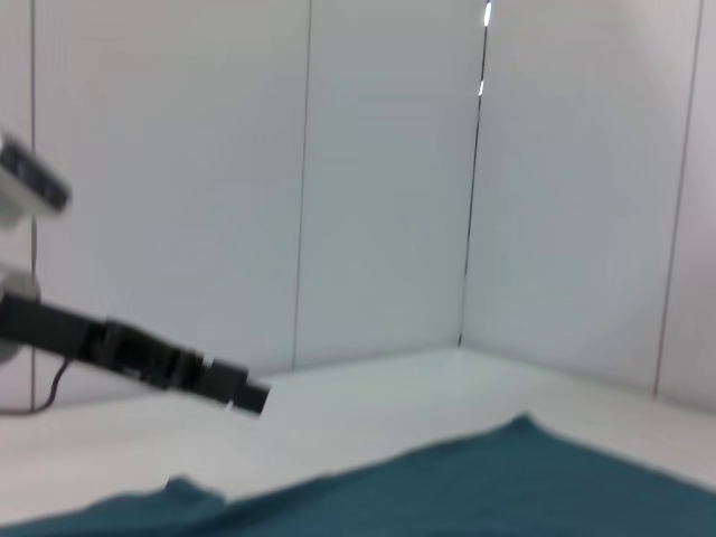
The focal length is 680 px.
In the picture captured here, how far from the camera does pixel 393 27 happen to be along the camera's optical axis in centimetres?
114.8

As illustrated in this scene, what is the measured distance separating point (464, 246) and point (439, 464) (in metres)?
0.667

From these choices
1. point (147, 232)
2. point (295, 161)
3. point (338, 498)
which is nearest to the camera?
point (338, 498)

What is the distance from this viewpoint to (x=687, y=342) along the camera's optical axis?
1007mm

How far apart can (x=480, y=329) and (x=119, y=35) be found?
2.638 feet

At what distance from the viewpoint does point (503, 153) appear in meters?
1.256

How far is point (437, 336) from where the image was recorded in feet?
4.290

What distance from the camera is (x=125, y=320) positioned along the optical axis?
91.6cm

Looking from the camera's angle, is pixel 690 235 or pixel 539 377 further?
pixel 539 377

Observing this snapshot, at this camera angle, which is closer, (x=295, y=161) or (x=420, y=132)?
(x=295, y=161)

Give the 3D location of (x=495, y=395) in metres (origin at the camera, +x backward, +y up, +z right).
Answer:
(-1.003, -0.184, 0.193)

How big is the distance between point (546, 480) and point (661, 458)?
180mm

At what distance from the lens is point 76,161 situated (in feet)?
2.797

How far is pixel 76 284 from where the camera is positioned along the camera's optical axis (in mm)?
870

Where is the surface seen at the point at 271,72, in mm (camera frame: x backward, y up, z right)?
(-1014, 296, -138)

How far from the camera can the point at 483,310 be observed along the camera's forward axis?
129.8 cm

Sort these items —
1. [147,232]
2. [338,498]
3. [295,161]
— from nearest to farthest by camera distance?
[338,498] → [147,232] → [295,161]

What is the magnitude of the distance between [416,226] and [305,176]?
0.849 ft

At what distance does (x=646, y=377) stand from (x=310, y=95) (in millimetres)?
679

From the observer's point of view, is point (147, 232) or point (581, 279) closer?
point (147, 232)

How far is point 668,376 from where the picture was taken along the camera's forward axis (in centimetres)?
102.9

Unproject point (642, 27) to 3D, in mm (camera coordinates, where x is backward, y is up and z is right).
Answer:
(-1049, 373, 426)

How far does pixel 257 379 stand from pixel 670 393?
2.042ft
